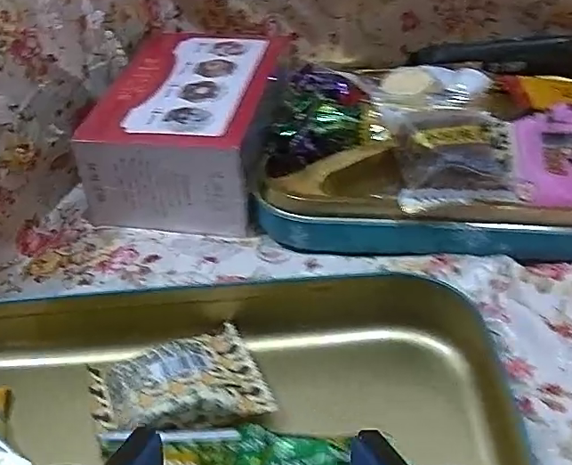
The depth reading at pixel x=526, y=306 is 11.8 inches.
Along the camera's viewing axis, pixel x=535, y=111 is 14.1 inches out.
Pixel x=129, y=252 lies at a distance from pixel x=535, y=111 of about 9.7 inches.
